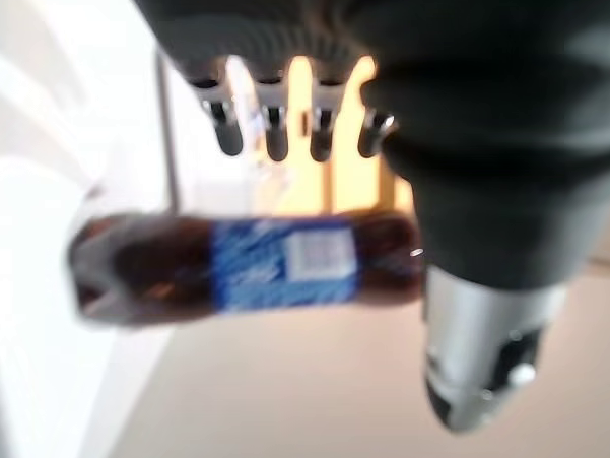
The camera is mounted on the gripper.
* **estimated 3D distance, the spot at pixel 188,237 to the spot at pixel 514,310:** 10.3 centimeters
* **depth of the spot at pixel 475,119:** 4.9 centimeters
* **the spot at pixel 514,310 depth value:** 6.7 centimeters
* **the spot at pixel 109,252 camera depth:** 11.7 centimeters
* **3D dist the spot at pixel 273,45 to the spot at pixel 153,123:** 16.0 centimeters
* **direct distance the spot at pixel 278,241–the spot at pixel 475,119:** 8.1 centimeters
* **farthest of the spot at pixel 273,45 and the spot at pixel 188,237:** The spot at pixel 188,237
* **the spot at pixel 278,241 z-depth:** 11.9 centimeters
